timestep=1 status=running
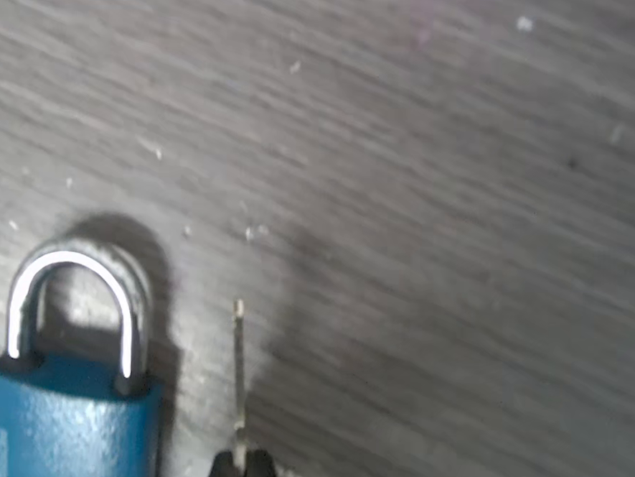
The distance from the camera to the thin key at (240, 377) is 10 centimetres.
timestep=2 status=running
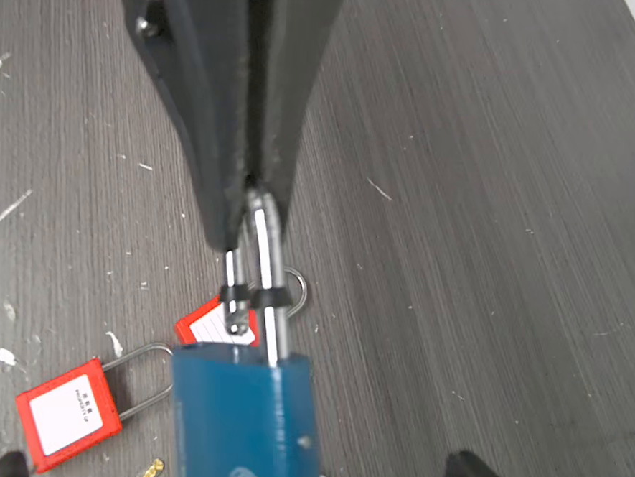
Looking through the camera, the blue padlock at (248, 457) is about 10 centimetres away.
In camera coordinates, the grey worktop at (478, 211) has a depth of 40 centimetres.
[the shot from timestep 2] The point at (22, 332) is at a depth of 26 centimetres.
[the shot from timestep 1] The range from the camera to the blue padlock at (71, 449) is 9 centimetres.
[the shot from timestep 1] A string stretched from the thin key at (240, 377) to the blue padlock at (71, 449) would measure 4 centimetres.
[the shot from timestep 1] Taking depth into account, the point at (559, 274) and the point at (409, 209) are 3 centimetres apart.
